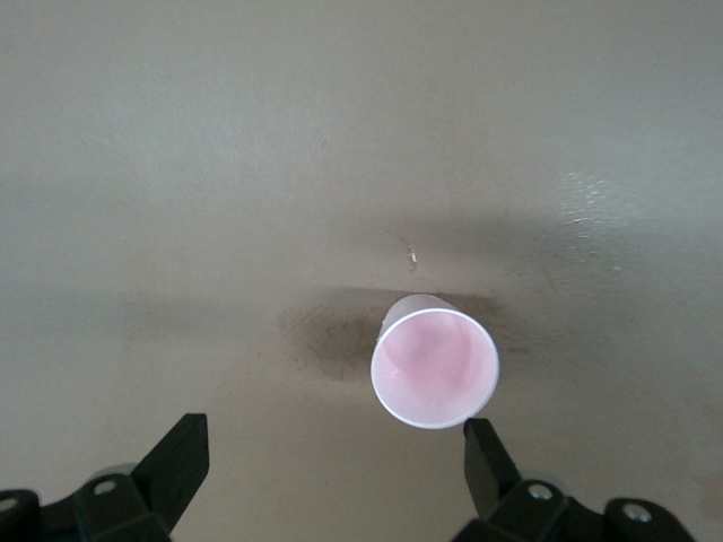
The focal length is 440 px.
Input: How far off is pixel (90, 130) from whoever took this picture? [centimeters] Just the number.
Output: 32.0
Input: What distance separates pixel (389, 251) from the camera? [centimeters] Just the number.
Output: 33.5
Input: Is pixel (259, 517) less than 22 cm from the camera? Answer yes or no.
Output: no
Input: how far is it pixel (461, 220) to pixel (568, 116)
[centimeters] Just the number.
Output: 10.6
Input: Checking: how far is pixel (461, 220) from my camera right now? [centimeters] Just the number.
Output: 33.0
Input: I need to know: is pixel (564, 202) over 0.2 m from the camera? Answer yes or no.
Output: yes
